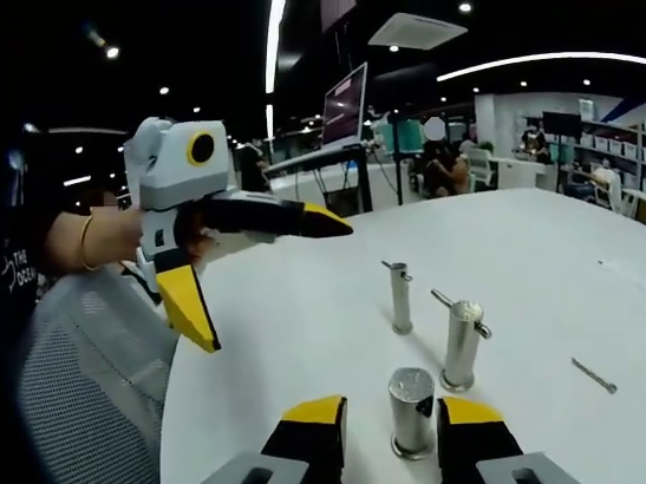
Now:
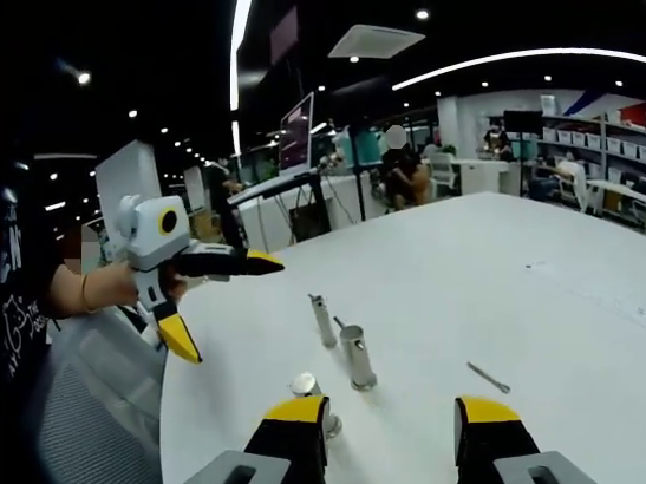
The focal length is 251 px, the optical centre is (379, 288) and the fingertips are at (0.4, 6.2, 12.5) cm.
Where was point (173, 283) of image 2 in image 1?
[196, 238]
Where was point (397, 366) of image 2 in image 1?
[493, 362]
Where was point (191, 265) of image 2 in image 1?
[225, 215]
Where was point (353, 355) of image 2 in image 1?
[463, 344]
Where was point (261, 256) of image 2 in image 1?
[323, 212]
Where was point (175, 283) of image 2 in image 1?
[199, 238]
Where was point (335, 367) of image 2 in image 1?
[413, 360]
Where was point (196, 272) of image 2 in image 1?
[230, 226]
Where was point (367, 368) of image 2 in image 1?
[469, 365]
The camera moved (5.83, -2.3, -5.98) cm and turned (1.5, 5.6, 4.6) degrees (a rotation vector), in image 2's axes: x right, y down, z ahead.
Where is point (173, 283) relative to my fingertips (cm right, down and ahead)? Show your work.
Same point in image 1: (196, 238)
Lens distortion: too large to triangulate
Depth by eye: about 21.6 cm
Right of the camera: about -23.7 cm
Down from the camera: about -0.5 cm
Offset = (right, down, depth) - fingertips = (-23.7, -0.5, 21.6) - (0.4, 6.2, 12.5) = (-24.1, -6.7, 9.1) cm
Between the fingers? no
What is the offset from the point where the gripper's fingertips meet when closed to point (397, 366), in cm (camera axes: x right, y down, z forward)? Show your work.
Same point in image 1: (493, 362)
Lens distortion: too large to triangulate
Depth by eye: about 24.4 cm
Right of the camera: about 1.8 cm
Down from the camera: about 7.8 cm
Offset = (right, down, depth) - fingertips = (1.8, 7.8, 24.4) - (0.4, 6.2, 12.5) = (1.4, 1.6, 11.9) cm
Between the fingers? no
